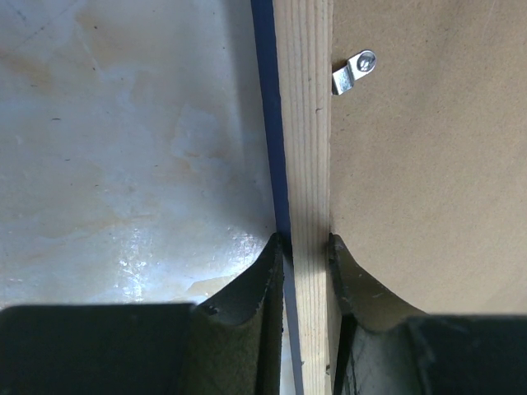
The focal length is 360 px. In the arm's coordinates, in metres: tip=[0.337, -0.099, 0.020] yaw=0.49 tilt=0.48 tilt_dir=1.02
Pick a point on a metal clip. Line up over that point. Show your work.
Metal clip: at (361, 65)
Where the gripper would land: (307, 243)
Error right in the picture ≈ 0.018 m
Error up in the picture ≈ 0.071 m
Picture right, in the arm's axes = (cos(yaw), sin(yaw)) = (cos(0.49), sin(0.49)) = (0.882, 0.471)
Picture up, in the arm's axes = (-sin(yaw), cos(yaw)) = (-0.471, 0.882)
Move = error right × picture right + error up × picture up = 0.018 × (0.882, 0.471) + 0.071 × (-0.471, 0.882) = (-0.018, 0.071) m
Target = tip + move = (0.337, -0.099) + (-0.018, 0.071) = (0.319, -0.028) m
Distance to move = √((-0.018)² + 0.071²) = 0.073 m
Lined up to begin with (within 0.02 m)? 0.073 ≥ 0.02, so no
